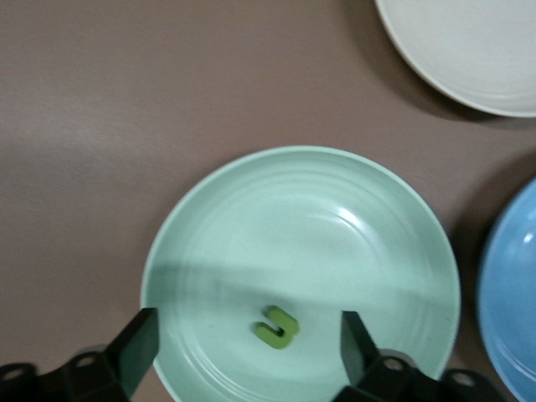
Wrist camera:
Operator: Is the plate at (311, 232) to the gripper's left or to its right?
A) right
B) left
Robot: A)
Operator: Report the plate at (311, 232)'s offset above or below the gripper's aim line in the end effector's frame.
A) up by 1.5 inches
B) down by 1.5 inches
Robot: A)
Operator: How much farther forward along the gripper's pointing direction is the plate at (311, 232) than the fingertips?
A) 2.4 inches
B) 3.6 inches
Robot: A)
